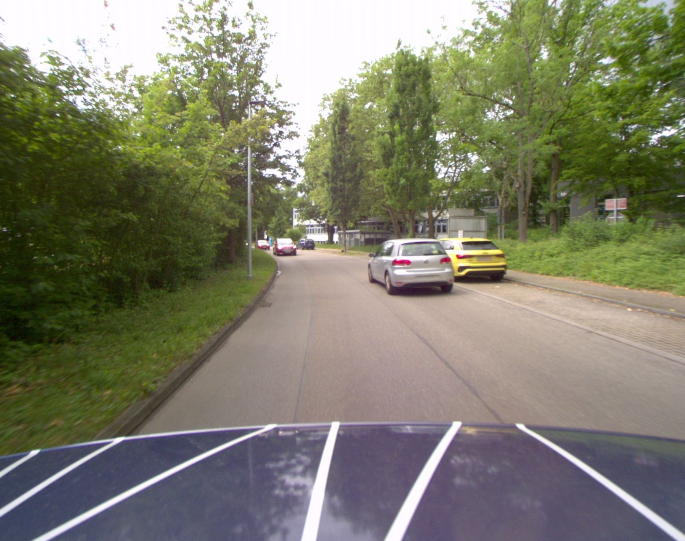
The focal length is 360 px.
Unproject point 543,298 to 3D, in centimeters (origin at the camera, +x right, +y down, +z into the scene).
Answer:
(484, 66, 887)

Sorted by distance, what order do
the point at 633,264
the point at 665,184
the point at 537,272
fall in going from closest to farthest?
the point at 633,264
the point at 537,272
the point at 665,184

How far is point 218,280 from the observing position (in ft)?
42.5

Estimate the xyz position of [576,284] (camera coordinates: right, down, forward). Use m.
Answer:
(6.85, 0.39, 10.76)

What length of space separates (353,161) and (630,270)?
24.8 meters

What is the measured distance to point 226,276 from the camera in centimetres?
1458

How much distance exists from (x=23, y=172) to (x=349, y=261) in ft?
65.4

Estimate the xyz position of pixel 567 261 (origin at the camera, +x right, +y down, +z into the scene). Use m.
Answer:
(7.60, -0.33, 12.34)

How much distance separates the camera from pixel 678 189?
23669 mm

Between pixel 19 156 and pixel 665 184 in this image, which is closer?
pixel 19 156

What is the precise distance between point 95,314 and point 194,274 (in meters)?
6.01

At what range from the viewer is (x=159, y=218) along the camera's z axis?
895 cm

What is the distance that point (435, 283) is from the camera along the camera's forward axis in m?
8.52

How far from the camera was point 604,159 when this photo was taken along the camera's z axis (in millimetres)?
28055

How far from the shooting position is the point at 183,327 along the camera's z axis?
231 inches

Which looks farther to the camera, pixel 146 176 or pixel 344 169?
pixel 344 169

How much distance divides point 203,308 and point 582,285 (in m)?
10.4

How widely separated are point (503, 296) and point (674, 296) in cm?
356

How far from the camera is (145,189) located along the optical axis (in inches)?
258

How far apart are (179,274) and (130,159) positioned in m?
4.88

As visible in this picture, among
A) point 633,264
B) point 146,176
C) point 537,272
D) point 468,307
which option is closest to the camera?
point 146,176

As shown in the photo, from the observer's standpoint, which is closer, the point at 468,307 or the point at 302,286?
the point at 468,307

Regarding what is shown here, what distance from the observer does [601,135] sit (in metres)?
23.1
